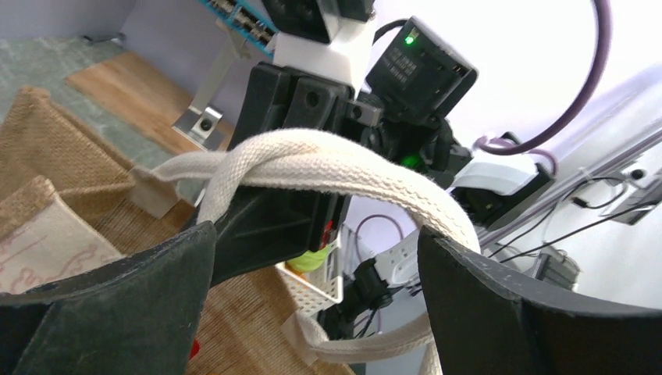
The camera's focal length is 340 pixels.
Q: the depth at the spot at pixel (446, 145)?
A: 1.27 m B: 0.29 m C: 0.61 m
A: B
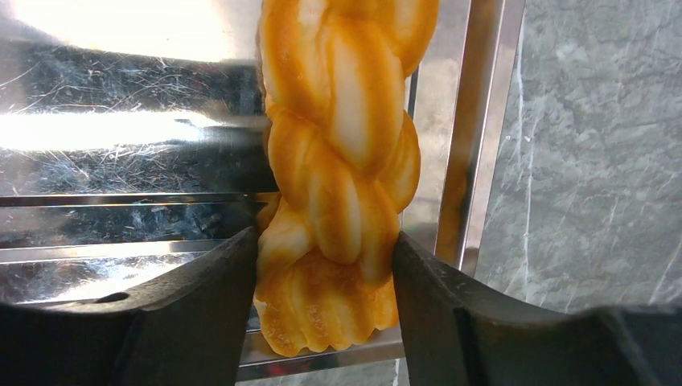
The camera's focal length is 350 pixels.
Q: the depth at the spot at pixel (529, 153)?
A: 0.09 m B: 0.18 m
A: B
